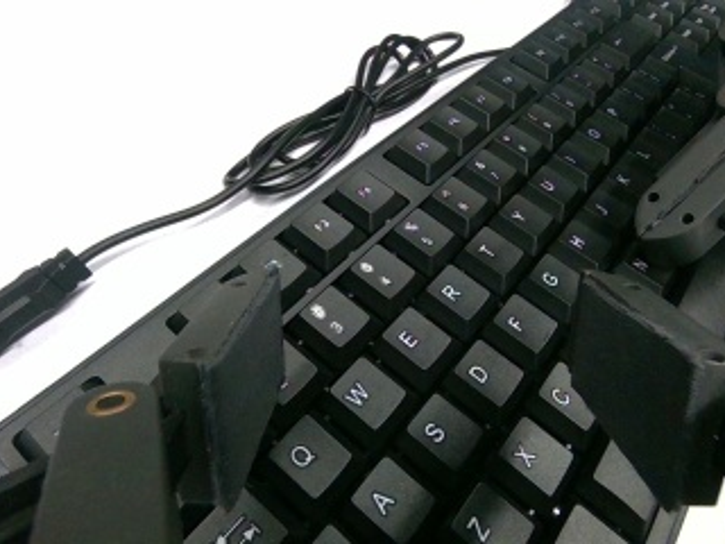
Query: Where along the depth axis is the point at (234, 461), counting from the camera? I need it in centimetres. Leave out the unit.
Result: 7.0
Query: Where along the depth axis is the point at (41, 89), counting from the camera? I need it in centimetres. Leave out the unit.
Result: 19.9
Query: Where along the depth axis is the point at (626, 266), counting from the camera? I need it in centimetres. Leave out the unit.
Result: 14.5
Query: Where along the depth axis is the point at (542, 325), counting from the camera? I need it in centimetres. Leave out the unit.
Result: 12.9
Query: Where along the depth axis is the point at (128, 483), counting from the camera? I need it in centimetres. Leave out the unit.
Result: 5.0
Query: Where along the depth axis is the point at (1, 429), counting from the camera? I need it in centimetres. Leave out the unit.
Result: 10.6
